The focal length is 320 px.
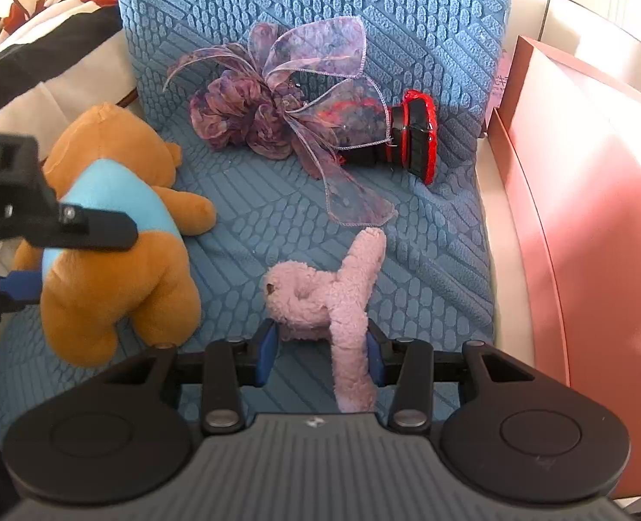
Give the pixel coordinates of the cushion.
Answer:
[269, 224]

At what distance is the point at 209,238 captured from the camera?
0.706ft

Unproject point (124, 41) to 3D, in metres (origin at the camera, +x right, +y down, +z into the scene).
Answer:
(-0.231, -0.261, 0.257)

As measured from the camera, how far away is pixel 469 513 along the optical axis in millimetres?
34

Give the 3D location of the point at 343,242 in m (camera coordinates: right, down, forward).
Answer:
(0.014, -0.011, 0.199)

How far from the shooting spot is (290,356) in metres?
0.160

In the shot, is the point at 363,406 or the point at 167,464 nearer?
the point at 167,464

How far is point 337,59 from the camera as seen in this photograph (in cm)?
18.2

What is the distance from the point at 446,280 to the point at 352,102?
12.8cm

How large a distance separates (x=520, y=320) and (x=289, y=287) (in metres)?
0.147

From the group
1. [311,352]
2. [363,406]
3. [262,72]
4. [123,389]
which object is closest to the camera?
[123,389]

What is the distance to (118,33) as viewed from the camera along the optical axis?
246 mm

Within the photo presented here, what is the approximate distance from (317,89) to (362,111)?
0.149 feet

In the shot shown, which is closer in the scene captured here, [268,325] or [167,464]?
[167,464]

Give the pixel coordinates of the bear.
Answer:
[118,285]

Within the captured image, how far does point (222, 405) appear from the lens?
0.206 feet

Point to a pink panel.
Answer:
[571, 198]

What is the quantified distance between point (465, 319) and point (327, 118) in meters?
0.158

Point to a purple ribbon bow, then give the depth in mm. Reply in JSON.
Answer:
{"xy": [277, 108], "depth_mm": 231}

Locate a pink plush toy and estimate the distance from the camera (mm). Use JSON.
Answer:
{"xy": [320, 293], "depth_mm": 130}

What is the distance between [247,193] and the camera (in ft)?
0.782

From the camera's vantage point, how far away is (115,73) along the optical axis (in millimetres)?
271
